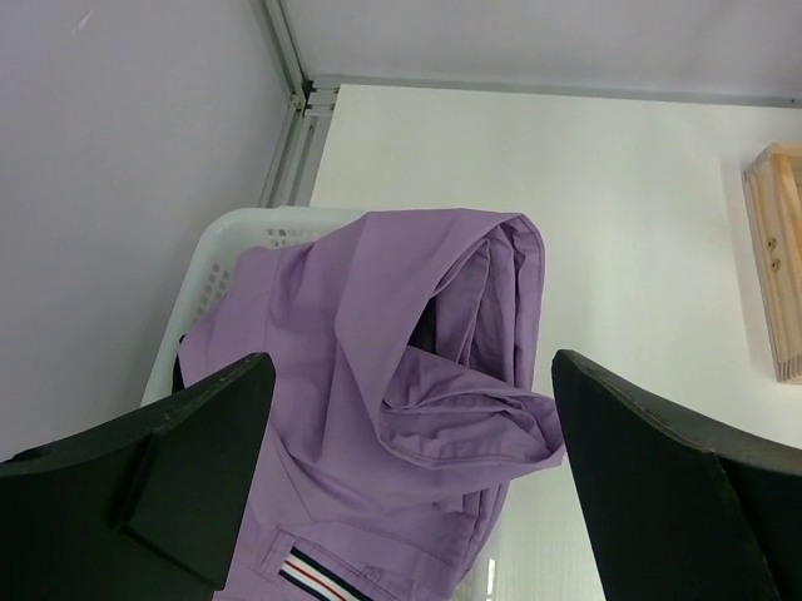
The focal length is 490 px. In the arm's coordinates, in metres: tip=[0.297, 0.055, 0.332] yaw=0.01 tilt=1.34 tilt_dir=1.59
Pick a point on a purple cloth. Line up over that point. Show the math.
Purple cloth: pixel (396, 443)
Where the gripper would land: (427, 445)
Gap right in the picture ≈ -0.016 m
Gap up in the picture ≈ 0.000 m
Picture right, in the arm's axes = (cos(yaw), sin(yaw)) = (cos(0.01), sin(0.01)) = (1.000, 0.010)
Picture up, in the arm's axes = (-sin(yaw), cos(yaw)) = (-0.010, 1.000)
Move = gap right × picture right + gap up × picture up = -0.016 × (1.000, 0.010) + 0.000 × (-0.010, 1.000) = (-0.016, 0.000) m
Target = tip + move = (0.297, 0.055) + (-0.016, 0.000) = (0.281, 0.055) m
Distance to move = √((-0.016)² + 0.000²) = 0.016 m
Lined up to begin with (within 0.02 m)? 0.016 < 0.02, so yes
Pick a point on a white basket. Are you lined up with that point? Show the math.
White basket: pixel (241, 231)
Where the gripper would land: (427, 445)
Gap right in the picture ≈ -0.167 m
Gap up in the picture ≈ 0.204 m
Picture right, in the arm's axes = (cos(yaw), sin(yaw)) = (cos(0.01), sin(0.01)) = (1.000, 0.010)
Picture up, in the arm's axes = (-sin(yaw), cos(yaw)) = (-0.010, 1.000)
Move = gap right × picture right + gap up × picture up = -0.167 × (1.000, 0.010) + 0.204 × (-0.010, 1.000) = (-0.169, 0.202) m
Target = tip + move = (0.297, 0.055) + (-0.169, 0.202) = (0.128, 0.257) m
Distance to move = √((-0.169)² + 0.202²) = 0.263 m
Lined up (within 0.02 m)? 0.263 ≥ 0.02, so no
